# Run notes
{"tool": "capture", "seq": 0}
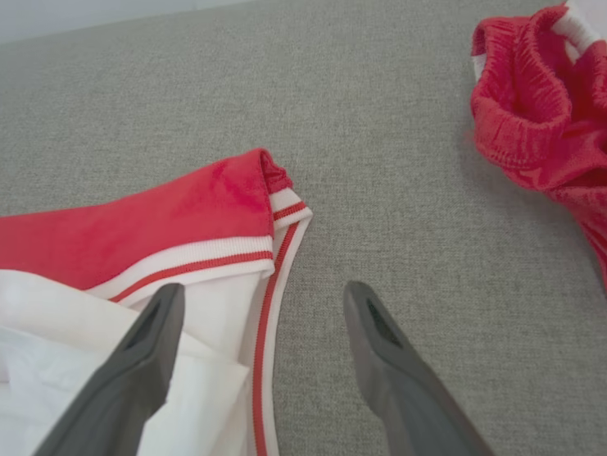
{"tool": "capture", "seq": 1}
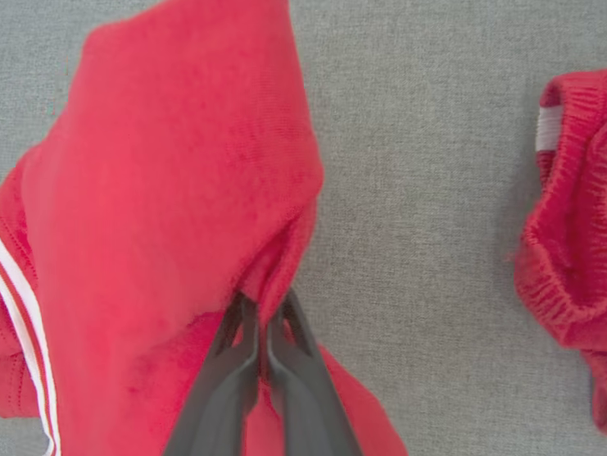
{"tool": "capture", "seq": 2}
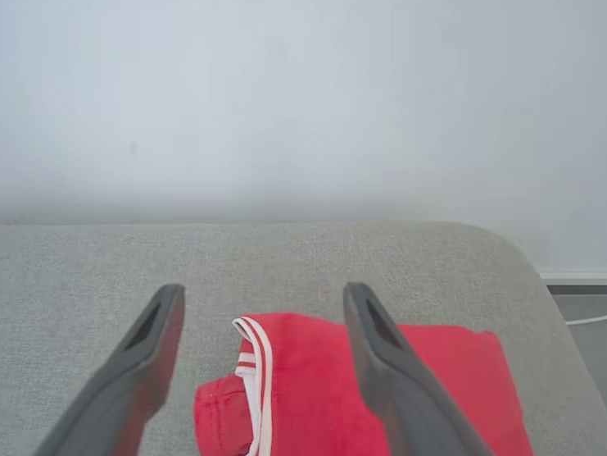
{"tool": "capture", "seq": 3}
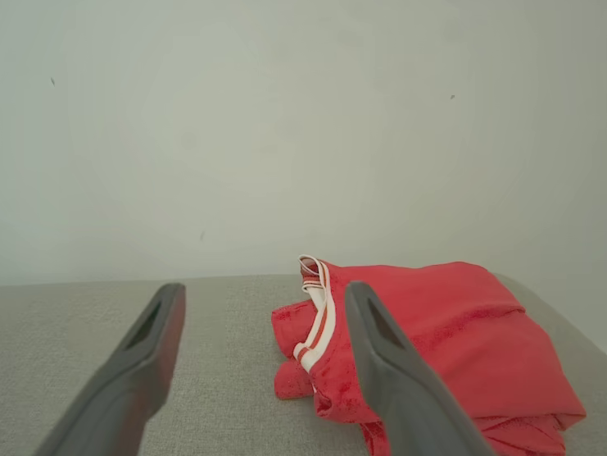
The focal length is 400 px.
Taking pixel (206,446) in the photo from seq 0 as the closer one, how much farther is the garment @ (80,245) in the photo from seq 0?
7.2 cm
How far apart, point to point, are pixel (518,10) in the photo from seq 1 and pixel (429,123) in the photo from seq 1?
6.9 cm
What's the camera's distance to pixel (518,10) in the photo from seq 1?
19.8 cm
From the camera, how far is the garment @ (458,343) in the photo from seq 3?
28.0 cm
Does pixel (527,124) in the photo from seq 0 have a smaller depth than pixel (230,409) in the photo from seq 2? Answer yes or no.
yes
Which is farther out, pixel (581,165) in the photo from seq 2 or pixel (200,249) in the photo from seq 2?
pixel (581,165) in the photo from seq 2
